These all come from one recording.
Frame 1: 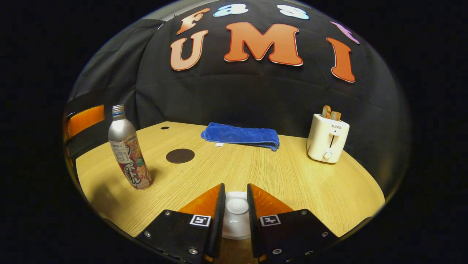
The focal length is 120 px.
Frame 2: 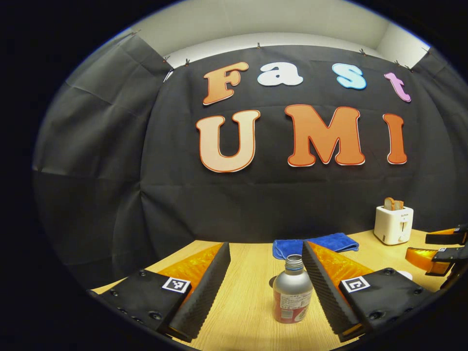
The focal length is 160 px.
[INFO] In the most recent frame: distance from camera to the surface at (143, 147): 28.7 in.
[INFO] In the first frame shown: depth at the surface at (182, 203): 6.8 in.
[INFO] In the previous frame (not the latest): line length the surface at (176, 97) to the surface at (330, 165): 33.1 in.
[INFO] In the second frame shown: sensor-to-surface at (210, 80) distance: 30.3 in.
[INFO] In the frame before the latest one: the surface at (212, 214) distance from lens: 3.2 in.
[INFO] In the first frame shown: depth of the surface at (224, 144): 17.7 in.
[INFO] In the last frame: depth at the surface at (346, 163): 21.0 in.
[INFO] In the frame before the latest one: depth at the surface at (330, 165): 11.2 in.
